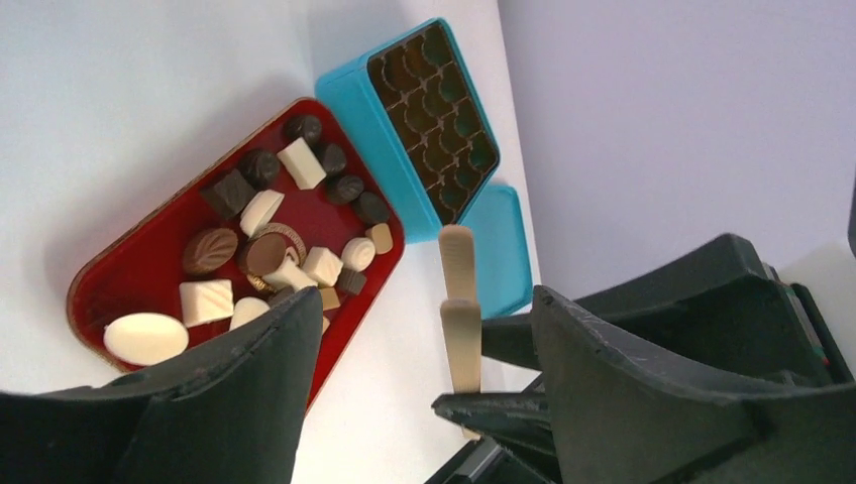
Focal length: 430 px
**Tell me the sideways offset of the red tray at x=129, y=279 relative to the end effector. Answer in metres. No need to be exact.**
left: 0.17 m

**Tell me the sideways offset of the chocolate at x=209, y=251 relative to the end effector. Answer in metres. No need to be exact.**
left: 0.13 m

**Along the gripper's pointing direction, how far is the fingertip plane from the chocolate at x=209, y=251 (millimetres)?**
84 mm

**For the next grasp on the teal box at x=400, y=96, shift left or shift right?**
left

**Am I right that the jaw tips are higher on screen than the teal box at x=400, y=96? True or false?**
false

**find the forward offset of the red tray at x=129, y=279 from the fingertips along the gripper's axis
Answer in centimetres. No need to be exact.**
6 cm

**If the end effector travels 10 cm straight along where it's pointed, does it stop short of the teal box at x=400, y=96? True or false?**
true

